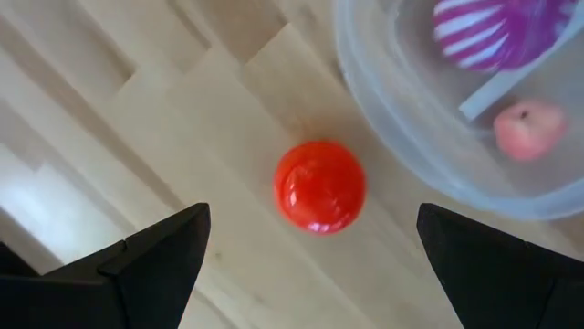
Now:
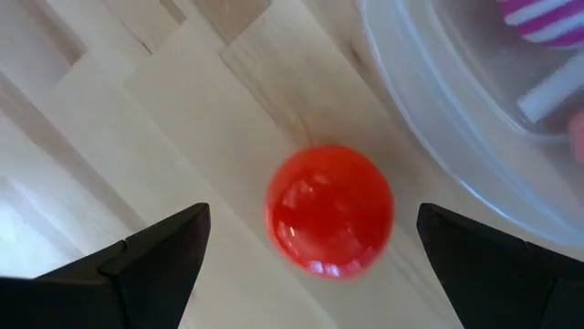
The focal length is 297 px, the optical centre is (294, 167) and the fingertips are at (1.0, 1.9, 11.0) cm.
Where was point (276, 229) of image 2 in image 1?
[282, 199]
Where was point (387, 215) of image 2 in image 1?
[361, 191]
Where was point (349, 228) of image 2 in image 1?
[334, 201]
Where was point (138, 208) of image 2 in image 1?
[175, 190]
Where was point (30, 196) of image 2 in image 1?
[92, 182]
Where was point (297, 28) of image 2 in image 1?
[295, 54]
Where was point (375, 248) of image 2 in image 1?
[353, 213]
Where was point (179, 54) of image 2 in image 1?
[206, 73]
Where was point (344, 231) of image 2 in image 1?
[330, 203]
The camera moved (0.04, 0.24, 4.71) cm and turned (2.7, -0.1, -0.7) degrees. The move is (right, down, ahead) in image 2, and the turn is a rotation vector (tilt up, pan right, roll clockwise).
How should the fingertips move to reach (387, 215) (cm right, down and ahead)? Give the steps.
Same point in image 1: (361, 191)
Lens distortion: small
With the camera's turn undone = (361, 191) rotated by (-2.7, 0.1, 0.7) degrees = (361, 206)
Disparity in x = 361 - 387 = -26 px
Pixels from centre = 361 - 294 = 67 px
Depth = (focal length * move right - pixels from centre * move ahead) / disparity = (297 * 0.04 - 67 * 4.71) / (-26) = (11.88 - 315.57) / (-26) = -303.69 / (-26) = 11.7 cm
Right of the camera = (x - centre x) * depth / focal length = (387 - 294) * 11.7 / 297 = 3.7 cm
Down from the camera = (y - centre y) * depth / focal length = (215 - 167) * 11.7 / 297 = 1.9 cm
Offset = (right, down, depth) - fingertips = (3.7, 1.9, 11.7) - (1.0, 1.9, 11.0) = (2.7, 0.0, 0.7) cm
Between the fingers? maybe
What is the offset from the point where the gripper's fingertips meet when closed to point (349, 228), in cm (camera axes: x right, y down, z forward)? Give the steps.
Same point in image 1: (334, 201)
Lens distortion: small, but there's too little parallax to triangulate reliably
Depth by eye: about 10.7 cm
Right of the camera = (x - centre x) * depth / focal length = (349 - 294) * 10.7 / 297 = 2.0 cm
Down from the camera = (y - centre y) * depth / focal length = (228 - 167) * 10.7 / 297 = 2.2 cm
Offset = (right, down, depth) - fingertips = (2.0, 2.2, 10.7) - (1.0, 1.9, 11.0) = (1.0, 0.3, -0.3) cm
Between the fingers? yes
